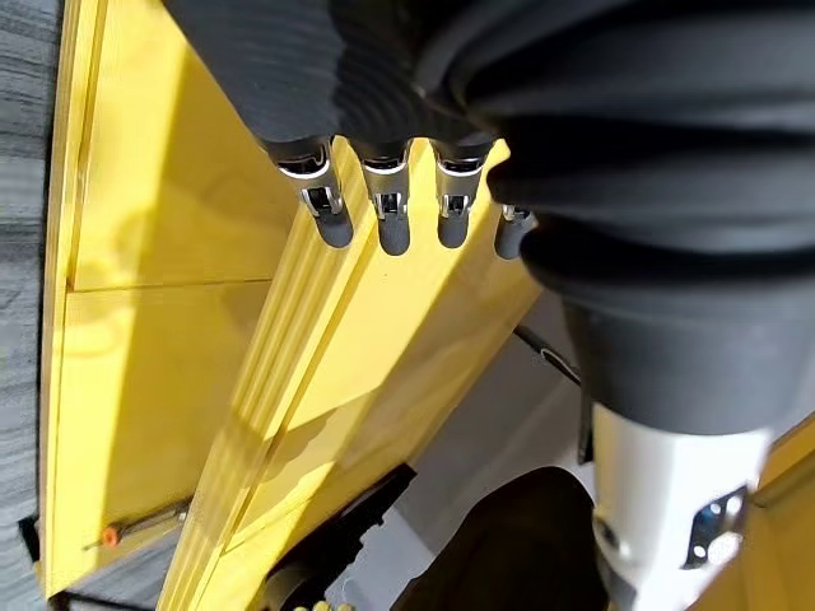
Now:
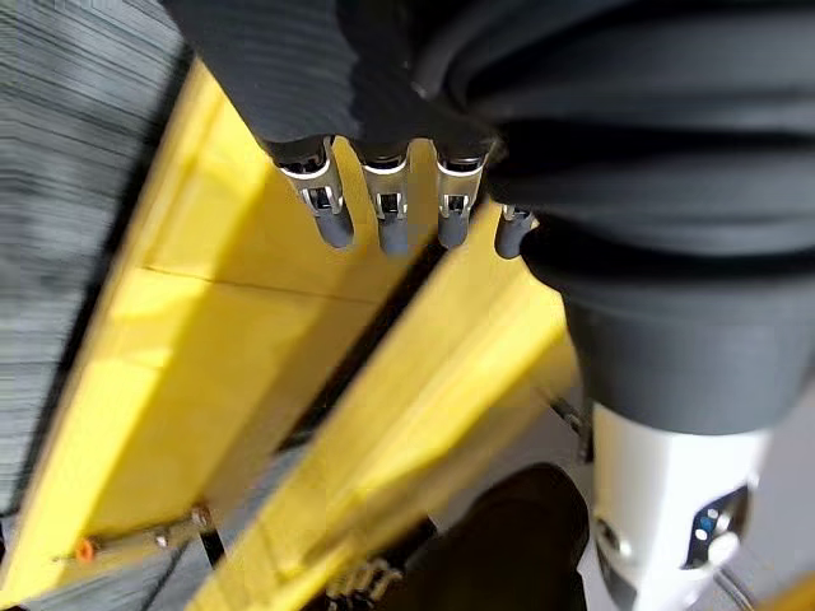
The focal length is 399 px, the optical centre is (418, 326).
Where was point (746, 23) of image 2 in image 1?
on the gripper
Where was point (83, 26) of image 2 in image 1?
out of view
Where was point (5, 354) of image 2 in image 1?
out of view
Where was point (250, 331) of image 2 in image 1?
[193, 320]
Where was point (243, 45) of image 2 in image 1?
on the gripper
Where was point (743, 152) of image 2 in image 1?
on the gripper
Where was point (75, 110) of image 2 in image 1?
out of view
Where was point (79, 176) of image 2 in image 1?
out of view
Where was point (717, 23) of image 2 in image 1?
on the gripper
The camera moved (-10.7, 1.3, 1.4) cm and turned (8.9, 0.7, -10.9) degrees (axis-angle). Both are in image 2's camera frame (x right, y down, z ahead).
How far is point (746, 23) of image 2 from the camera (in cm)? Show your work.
Same point in image 1: it moves with the camera, so can't triangulate
Depth by eye ≈ 3.7 cm
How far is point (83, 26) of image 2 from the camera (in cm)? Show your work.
Same point in image 1: out of view, so can't triangulate
Depth by eye ≈ 43.0 cm
